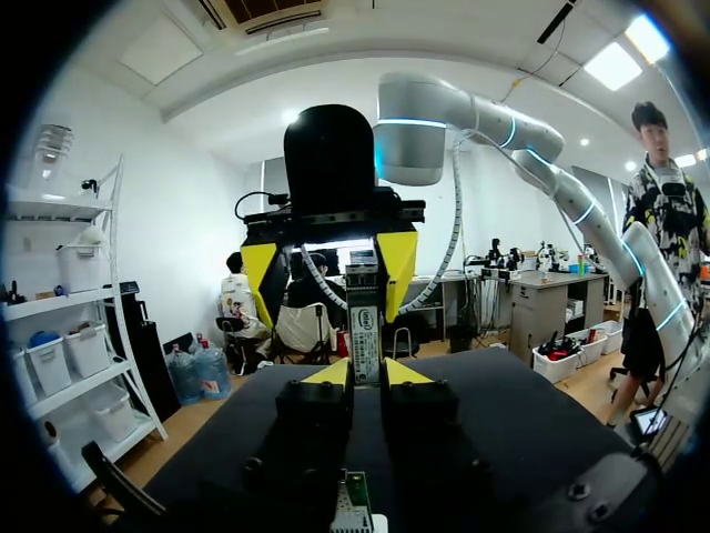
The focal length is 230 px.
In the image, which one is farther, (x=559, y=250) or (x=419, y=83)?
(x=559, y=250)

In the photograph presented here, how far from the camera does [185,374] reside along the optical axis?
1.282 metres

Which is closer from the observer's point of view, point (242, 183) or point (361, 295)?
point (361, 295)

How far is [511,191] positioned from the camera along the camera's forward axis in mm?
2719

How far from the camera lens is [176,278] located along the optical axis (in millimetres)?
1765

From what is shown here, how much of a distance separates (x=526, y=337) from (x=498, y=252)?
0.882 meters

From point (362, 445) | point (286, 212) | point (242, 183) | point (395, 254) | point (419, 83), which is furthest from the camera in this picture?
point (242, 183)

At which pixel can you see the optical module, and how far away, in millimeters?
(365, 317), 99 millimeters

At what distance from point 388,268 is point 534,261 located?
2970mm

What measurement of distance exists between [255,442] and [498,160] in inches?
146.50

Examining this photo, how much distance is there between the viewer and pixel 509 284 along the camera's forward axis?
1803 millimetres

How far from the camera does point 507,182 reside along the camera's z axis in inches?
107.01

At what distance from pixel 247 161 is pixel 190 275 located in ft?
6.083

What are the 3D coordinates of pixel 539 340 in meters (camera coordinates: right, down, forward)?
(1.412, 0.560, 1.456)

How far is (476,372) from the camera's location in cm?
45.8

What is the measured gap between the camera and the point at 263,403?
0.393 m

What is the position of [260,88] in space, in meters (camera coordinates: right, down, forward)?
(-0.883, -1.525, 1.345)

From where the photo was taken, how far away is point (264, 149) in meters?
2.556
